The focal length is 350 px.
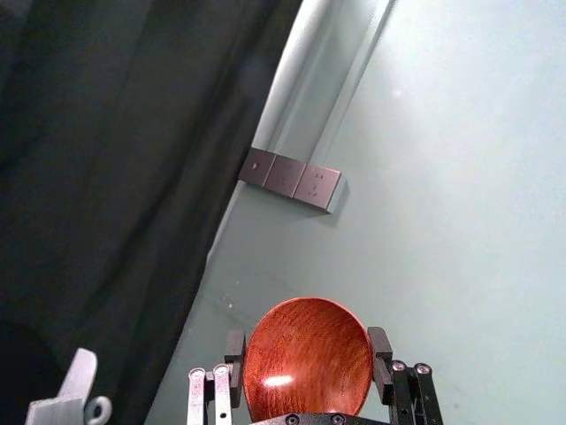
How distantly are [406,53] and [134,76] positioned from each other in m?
0.588

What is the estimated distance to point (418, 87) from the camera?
0.735 m

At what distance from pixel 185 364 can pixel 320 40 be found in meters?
0.896

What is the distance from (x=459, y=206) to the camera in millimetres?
643

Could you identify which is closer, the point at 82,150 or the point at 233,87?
the point at 82,150

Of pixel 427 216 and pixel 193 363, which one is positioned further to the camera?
pixel 193 363

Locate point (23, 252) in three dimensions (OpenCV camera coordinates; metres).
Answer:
(-0.504, 0.077, 0.672)

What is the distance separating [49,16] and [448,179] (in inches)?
30.89

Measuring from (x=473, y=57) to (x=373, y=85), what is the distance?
202mm

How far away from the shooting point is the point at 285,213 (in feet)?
2.731

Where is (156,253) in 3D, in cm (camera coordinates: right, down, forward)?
(-30.6, 9.8, 84.3)

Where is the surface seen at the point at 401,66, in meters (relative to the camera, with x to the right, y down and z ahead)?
(0.264, -0.323, 0.764)

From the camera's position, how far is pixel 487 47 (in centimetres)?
68.1

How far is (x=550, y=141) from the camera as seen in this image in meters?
0.594

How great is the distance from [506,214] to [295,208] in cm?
42.0

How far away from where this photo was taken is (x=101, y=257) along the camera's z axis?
778 mm

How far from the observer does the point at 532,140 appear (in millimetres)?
607

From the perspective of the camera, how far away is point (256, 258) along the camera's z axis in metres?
0.843

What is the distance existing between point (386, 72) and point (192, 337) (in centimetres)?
79.3

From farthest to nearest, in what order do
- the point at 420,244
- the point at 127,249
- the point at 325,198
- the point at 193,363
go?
the point at 193,363
the point at 127,249
the point at 325,198
the point at 420,244

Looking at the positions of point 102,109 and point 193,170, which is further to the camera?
point 193,170

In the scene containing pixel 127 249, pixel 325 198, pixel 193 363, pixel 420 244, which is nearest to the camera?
pixel 420 244

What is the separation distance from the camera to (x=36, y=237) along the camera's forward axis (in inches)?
26.84
